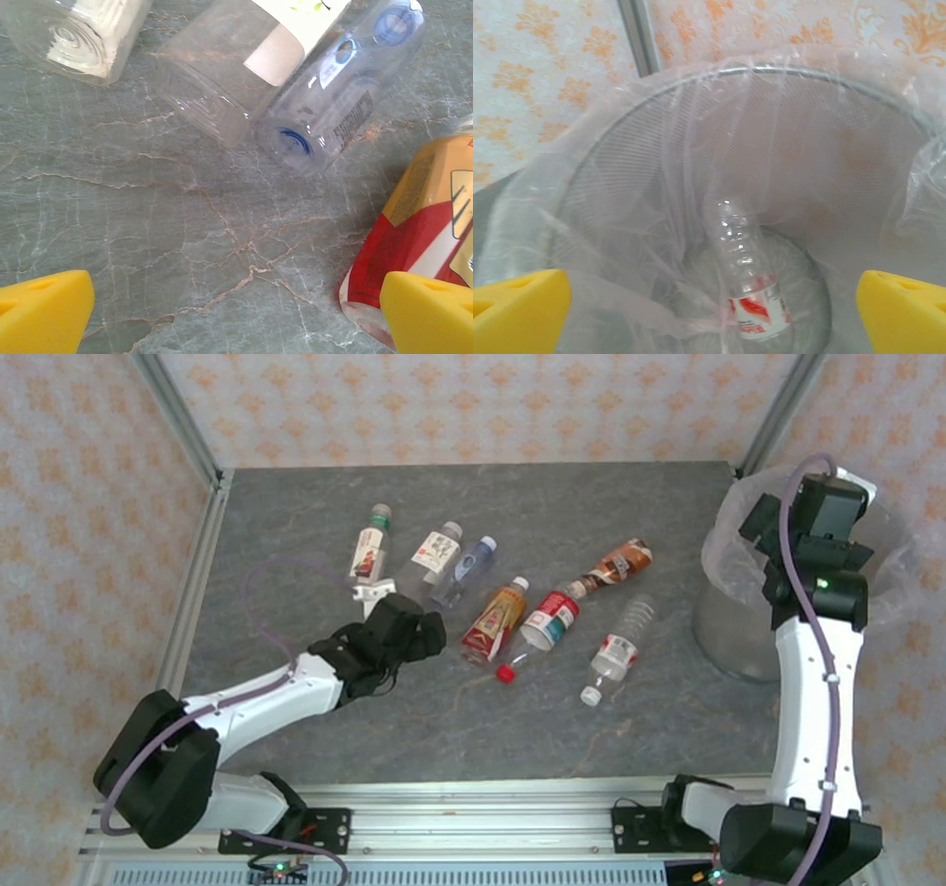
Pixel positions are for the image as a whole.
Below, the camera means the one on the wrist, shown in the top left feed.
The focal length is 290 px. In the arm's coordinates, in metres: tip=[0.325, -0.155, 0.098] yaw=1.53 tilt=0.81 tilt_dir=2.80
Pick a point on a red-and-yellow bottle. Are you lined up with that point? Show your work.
Red-and-yellow bottle: at (402, 228)
Where the gripper would land, going straight down: (195, 279)
Error right in the image ≈ 0.119 m
Error up in the image ≈ 0.028 m
Image right, in the arm's axes = (cos(yaw), sin(yaw)) = (cos(1.53), sin(1.53)) = (0.041, 0.999)
Image up, in the arm's axes = (-sin(yaw), cos(yaw)) = (-0.999, 0.041)
Move = error right · image right + error up · image up = 0.119 · (0.041, 0.999) + 0.028 · (-0.999, 0.041) = (-0.023, 0.120) m
New position = tip + move = (0.325, -0.155) + (-0.023, 0.120) = (0.302, -0.035) m
Distance to move = √((-0.023)² + 0.120²) = 0.122 m
Lined up (within 0.02 m)? 0.122 ≥ 0.02, so no
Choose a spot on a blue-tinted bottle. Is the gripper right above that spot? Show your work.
Blue-tinted bottle: at (340, 88)
Where the gripper would land, going straight down: (195, 279)
Error right in the image ≈ 0.079 m
Error up in the image ≈ 0.111 m
Image right, in the arm's axes = (cos(yaw), sin(yaw)) = (cos(1.53), sin(1.53)) = (0.041, 0.999)
Image up, in the arm's axes = (-sin(yaw), cos(yaw)) = (-0.999, 0.041)
Move = error right · image right + error up · image up = 0.079 · (0.041, 0.999) + 0.111 · (-0.999, 0.041) = (-0.108, 0.083) m
New position = tip + move = (0.325, -0.155) + (-0.108, 0.083) = (0.217, -0.072) m
Distance to move = √((-0.108)² + 0.083²) = 0.136 m
Lined up (within 0.02 m)? 0.136 ≥ 0.02, so no
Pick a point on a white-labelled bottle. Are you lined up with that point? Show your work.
White-labelled bottle: at (243, 66)
Where the gripper would land, going straight down: (195, 279)
Error right in the image ≈ 0.017 m
Error up in the image ≈ 0.118 m
Image right, in the arm's axes = (cos(yaw), sin(yaw)) = (cos(1.53), sin(1.53)) = (0.041, 0.999)
Image up, in the arm's axes = (-sin(yaw), cos(yaw)) = (-0.999, 0.041)
Move = error right · image right + error up · image up = 0.017 · (0.041, 0.999) + 0.118 · (-0.999, 0.041) = (-0.117, 0.022) m
New position = tip + move = (0.325, -0.155) + (-0.117, 0.022) = (0.208, -0.133) m
Distance to move = √((-0.117)² + 0.022²) = 0.119 m
Lined up (within 0.02 m)? 0.119 ≥ 0.02, so no
